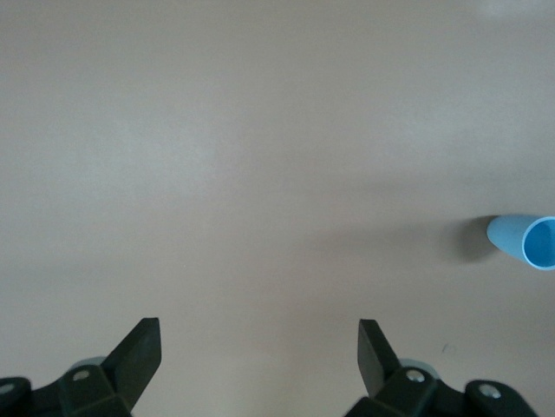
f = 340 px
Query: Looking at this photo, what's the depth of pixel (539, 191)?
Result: 584 mm
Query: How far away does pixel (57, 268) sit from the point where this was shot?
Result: 584 mm
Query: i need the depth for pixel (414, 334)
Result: 613 mm
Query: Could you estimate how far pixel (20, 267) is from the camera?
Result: 583 mm
